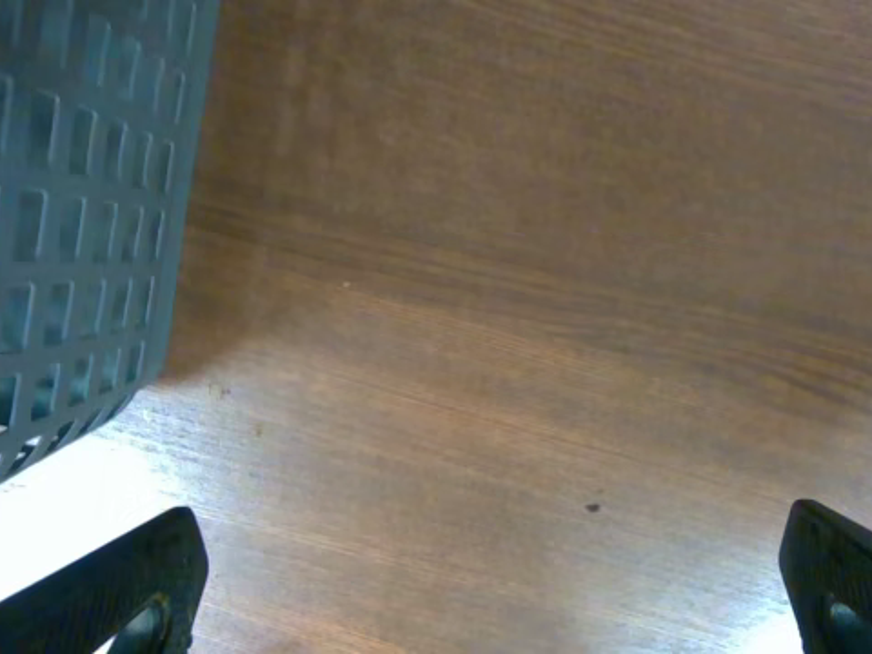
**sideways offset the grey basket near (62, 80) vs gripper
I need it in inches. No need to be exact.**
My estimate is 7 in to the left.

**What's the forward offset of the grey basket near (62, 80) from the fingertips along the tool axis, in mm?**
I'd say 173 mm.

